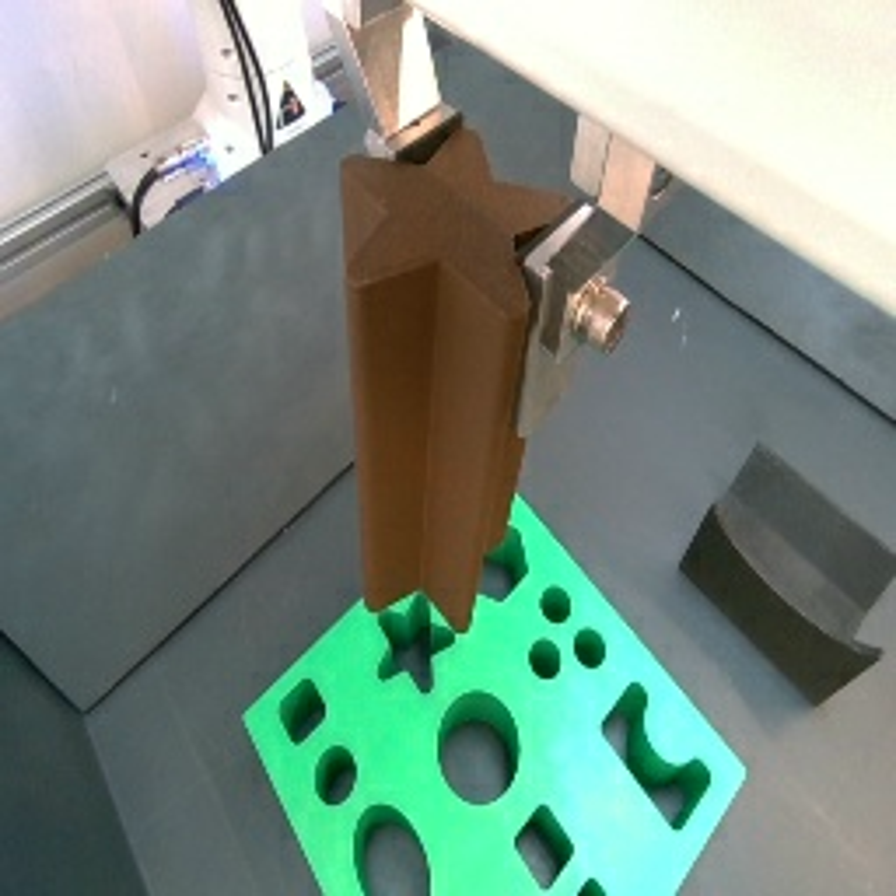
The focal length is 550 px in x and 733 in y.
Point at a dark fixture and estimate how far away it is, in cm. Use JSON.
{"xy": [792, 561], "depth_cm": 45.0}
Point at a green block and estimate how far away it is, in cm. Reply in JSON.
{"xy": [351, 719], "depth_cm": 35.9}
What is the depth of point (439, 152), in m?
0.137
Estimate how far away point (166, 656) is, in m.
0.434
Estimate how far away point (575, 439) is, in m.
0.519
